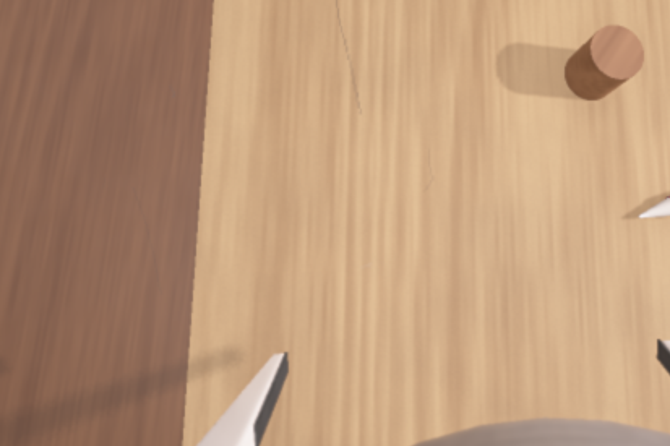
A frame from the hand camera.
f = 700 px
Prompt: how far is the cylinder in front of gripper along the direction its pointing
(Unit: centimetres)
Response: 8.4 centimetres

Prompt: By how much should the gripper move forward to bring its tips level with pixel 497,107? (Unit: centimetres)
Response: 9.4 centimetres

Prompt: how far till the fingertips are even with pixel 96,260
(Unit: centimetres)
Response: 5.3 centimetres

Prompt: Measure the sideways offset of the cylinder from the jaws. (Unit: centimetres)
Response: right by 4.7 centimetres

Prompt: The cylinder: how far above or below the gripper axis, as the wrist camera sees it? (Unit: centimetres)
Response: up by 5.9 centimetres

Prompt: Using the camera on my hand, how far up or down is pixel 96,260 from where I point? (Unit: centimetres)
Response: up by 0.5 centimetres

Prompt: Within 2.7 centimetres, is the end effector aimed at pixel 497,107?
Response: no

